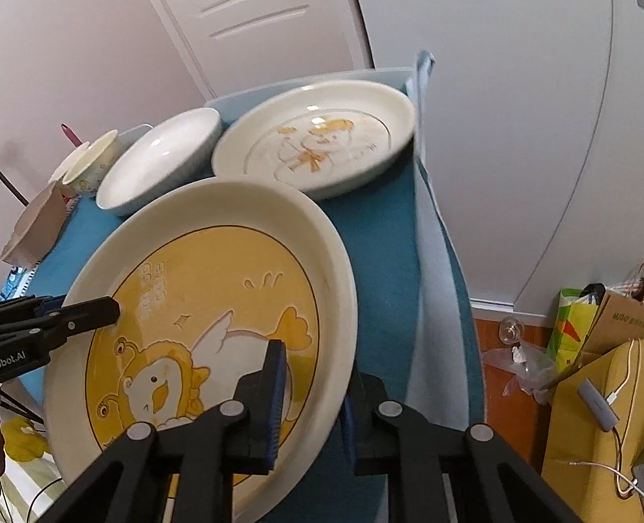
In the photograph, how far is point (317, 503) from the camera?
0.359 ft

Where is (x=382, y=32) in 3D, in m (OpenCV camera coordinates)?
(0.090, -0.320, 0.330)

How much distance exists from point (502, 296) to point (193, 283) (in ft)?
2.707

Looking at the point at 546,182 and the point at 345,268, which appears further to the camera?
the point at 546,182

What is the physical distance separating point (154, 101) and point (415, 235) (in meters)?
1.336

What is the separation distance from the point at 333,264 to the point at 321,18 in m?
1.227

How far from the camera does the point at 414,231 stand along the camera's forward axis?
18.2 centimetres

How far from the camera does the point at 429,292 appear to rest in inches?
5.24

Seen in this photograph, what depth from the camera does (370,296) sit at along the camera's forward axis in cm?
16.8

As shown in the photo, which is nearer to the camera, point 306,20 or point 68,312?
point 68,312

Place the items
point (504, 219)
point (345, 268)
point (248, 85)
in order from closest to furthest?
point (345, 268), point (504, 219), point (248, 85)

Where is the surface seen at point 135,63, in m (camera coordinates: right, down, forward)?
(-0.750, -0.837, 0.880)

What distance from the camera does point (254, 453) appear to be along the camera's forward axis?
0.062 m

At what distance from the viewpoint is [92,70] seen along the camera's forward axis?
2.333 feet

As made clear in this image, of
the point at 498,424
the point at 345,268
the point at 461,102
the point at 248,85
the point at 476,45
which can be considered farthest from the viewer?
the point at 248,85

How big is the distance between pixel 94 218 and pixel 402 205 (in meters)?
0.384

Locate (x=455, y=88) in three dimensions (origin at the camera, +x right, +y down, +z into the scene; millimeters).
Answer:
(201, -257, 368)

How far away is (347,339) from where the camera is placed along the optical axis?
9.7 cm

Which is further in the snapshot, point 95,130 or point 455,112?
point 95,130

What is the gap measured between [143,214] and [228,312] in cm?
9.6

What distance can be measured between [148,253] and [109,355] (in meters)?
0.074

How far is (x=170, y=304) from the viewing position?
163 mm

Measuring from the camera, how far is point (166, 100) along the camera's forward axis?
1.092m
